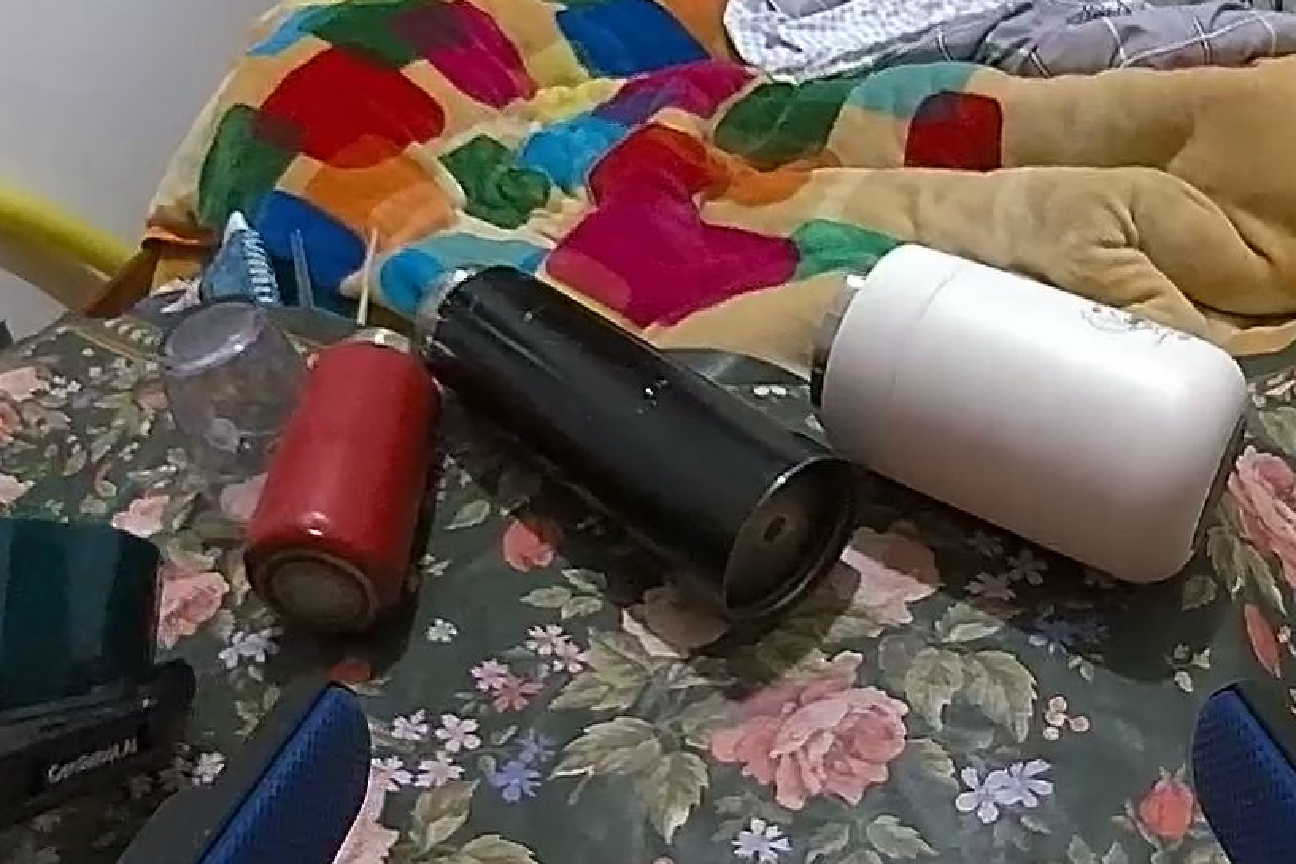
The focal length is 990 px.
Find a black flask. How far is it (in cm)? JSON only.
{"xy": [645, 440], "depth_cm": 30.9}
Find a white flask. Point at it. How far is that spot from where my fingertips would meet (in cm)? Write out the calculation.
Where the fingertips would meet: at (778, 687), depth ≈ 12.9 cm
White flask: at (1034, 408), depth ≈ 28.9 cm
Ahead = object depth - fingertip depth = 28.9 - 12.9 = 16.0 cm
Right of the fingertips ≈ 7.9 cm
Down from the fingertips ≈ -3.9 cm
Straight-line distance = √(ahead² + right² + down²) = √(16.0² + 7.9² + (-3.9)²) = 18.3 cm
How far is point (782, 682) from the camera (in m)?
0.302
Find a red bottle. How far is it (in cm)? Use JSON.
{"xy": [343, 488], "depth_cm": 31.0}
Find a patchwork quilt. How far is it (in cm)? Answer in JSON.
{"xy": [645, 131], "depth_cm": 73.9}
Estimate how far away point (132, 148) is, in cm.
140.0
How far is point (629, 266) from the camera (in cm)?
63.8
